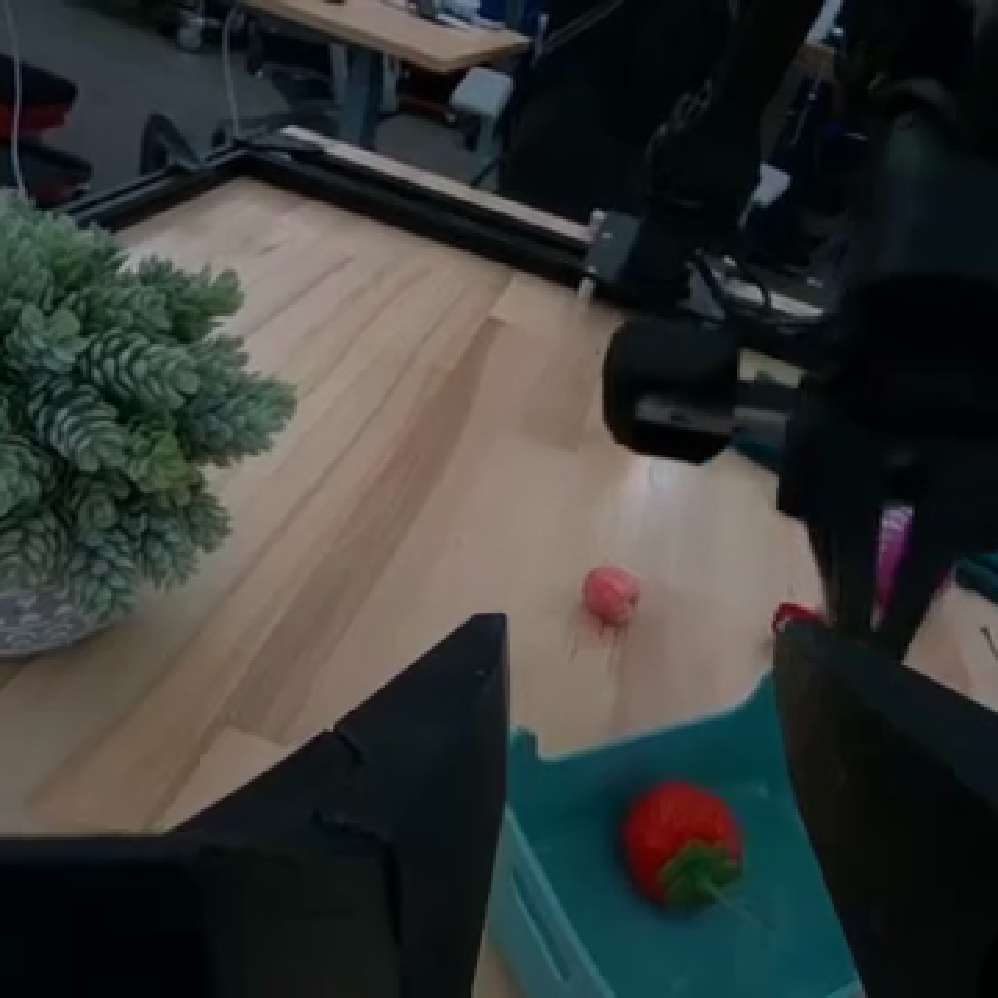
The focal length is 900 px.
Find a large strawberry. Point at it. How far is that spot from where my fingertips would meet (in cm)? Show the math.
Where the fingertips would meet: at (644, 666), depth ≈ 11.0 cm
Large strawberry: at (680, 830), depth ≈ 29.2 cm
Forward = object depth − fingertip depth = 29.2 − 11.0 = 18.2 cm
Right of the fingertips ≈ 2.9 cm
Down from the fingertips ≈ 8.6 cm
Distance = √(forward² + right² + down²) = √(18.2² + 2.9² + 8.6²) = 20.3 cm
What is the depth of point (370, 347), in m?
0.569
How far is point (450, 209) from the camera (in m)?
0.811
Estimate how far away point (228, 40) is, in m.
3.759
